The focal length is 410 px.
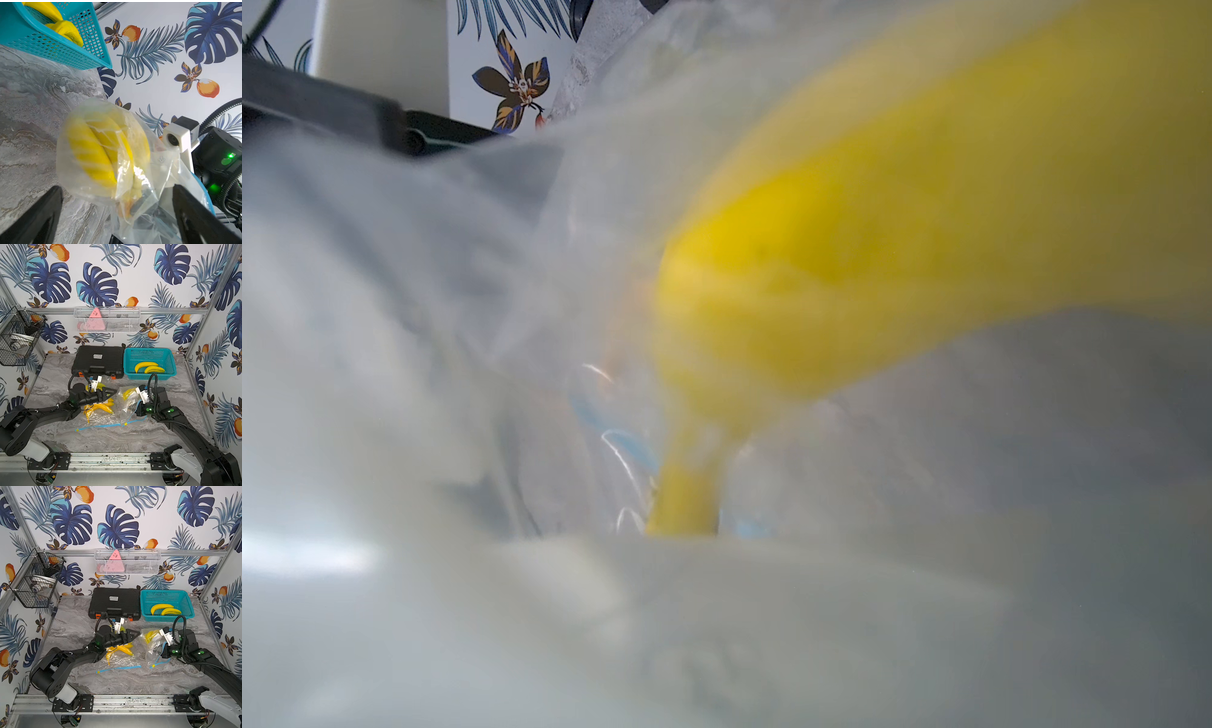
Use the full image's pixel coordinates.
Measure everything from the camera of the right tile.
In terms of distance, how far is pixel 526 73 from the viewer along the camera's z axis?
615 mm

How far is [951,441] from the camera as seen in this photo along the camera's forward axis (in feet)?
0.661

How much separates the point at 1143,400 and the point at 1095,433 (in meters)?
0.018

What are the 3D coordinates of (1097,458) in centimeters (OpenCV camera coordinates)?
(14.1, 3.4, 17.3)

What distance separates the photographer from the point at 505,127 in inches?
24.56

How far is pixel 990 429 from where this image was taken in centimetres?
19.4

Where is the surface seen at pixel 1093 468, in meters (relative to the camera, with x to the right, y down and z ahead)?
(0.140, 0.037, 0.173)

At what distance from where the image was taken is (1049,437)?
0.182 metres

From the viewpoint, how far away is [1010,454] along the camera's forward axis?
0.188m

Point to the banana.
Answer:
[907,238]

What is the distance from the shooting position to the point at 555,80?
0.646 metres

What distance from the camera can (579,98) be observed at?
55.0 centimetres
